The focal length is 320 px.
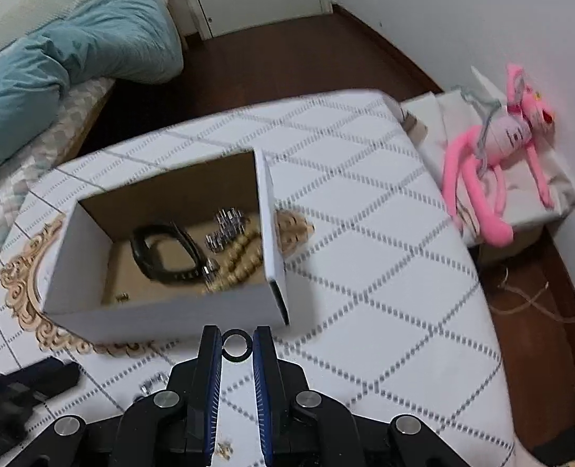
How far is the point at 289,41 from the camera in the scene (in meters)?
1.63

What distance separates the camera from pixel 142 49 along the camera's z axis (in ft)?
2.77

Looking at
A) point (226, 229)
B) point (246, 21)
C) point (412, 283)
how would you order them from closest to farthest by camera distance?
point (412, 283) < point (226, 229) < point (246, 21)

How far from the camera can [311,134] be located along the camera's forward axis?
359 millimetres

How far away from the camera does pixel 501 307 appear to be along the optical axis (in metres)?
0.62

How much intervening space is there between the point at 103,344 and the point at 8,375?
0.10 m

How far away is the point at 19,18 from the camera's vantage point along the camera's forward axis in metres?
1.25

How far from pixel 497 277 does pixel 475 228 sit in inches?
9.75

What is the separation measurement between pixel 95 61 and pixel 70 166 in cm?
45.9

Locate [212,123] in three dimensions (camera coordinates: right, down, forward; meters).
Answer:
(-0.095, -0.146, 0.406)

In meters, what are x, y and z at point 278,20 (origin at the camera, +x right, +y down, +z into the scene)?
(-0.001, -1.475, 1.909)

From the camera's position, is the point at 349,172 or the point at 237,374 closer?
the point at 237,374

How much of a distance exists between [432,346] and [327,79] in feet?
4.35

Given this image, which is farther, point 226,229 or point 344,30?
point 344,30

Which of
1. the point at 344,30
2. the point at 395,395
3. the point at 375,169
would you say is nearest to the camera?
the point at 395,395

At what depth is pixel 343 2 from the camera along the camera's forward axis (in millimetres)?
1684

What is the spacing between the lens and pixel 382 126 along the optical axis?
351 millimetres

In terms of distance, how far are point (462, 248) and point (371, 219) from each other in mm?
85

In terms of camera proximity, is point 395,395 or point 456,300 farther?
point 456,300

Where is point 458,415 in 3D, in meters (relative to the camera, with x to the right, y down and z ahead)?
(0.121, 0.118, 0.173)

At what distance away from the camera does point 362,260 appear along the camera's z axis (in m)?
0.26

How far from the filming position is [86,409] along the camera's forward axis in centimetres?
20.2

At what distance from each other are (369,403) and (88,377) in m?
0.23
